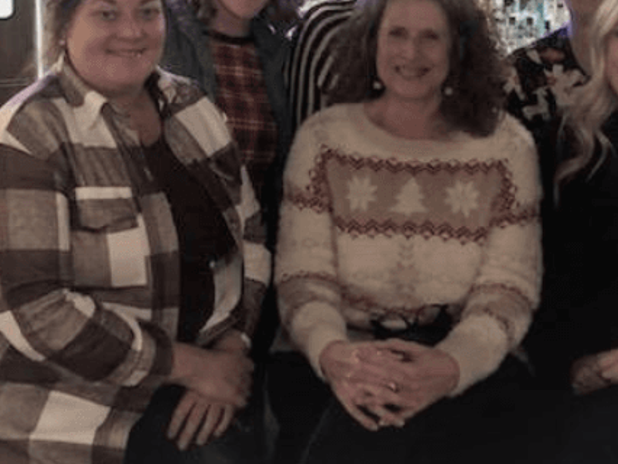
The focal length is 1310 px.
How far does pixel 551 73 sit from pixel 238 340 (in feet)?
3.06

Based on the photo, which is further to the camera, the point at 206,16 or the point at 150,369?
the point at 206,16

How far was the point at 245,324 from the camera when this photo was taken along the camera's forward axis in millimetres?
2399

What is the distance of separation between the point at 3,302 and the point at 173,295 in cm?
29

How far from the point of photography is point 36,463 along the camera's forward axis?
2.12 m

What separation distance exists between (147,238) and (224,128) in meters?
0.31

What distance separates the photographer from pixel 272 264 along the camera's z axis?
2532 mm

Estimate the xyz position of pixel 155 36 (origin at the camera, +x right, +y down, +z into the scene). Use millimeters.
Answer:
(-260, -332, 2240)

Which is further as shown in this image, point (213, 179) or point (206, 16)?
point (206, 16)

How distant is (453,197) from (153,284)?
23.8 inches

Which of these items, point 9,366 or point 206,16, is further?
point 206,16

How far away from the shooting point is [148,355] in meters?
2.15

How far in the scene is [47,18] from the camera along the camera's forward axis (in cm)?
227

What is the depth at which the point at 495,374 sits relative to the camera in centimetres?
244

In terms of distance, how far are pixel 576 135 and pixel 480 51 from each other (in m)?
0.26

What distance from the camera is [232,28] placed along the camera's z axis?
2862 millimetres

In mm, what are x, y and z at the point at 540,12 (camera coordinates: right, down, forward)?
(1029, -978, 5767)

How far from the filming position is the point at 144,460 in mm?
2210

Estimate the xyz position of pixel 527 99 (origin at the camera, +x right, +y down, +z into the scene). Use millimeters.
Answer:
(460, -280, 2738)

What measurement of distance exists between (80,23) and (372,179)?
62 cm

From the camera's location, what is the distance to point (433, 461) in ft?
7.70
